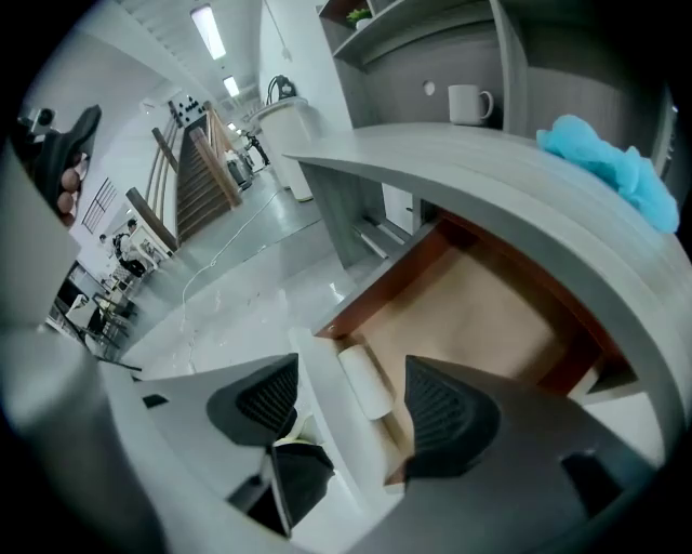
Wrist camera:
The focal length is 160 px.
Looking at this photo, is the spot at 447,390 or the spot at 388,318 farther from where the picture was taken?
It's the spot at 388,318.
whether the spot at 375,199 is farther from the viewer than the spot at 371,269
no
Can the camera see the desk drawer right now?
yes
